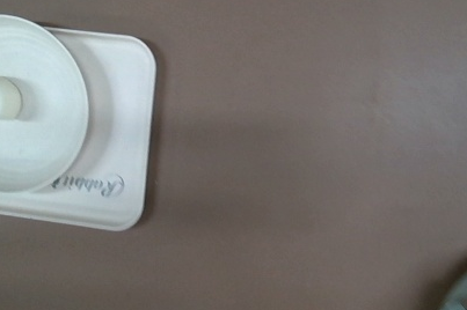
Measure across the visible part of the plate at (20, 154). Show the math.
Physical span ≈ 20.1 cm
Opposite edges: (5, 15), (5, 191)
Span in pixels = 191 − 15 = 176 px
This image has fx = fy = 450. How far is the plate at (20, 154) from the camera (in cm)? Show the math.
Depth = focal length × physical span / span in pixels = 450 × 20.1 / 176 = 51.4 cm
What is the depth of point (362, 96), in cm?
48.5
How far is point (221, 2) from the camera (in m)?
0.487
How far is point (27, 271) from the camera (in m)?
0.544
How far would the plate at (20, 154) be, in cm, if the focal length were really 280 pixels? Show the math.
Depth = focal length × physical span / span in pixels = 280 × 20.1 / 176 = 32.0 cm
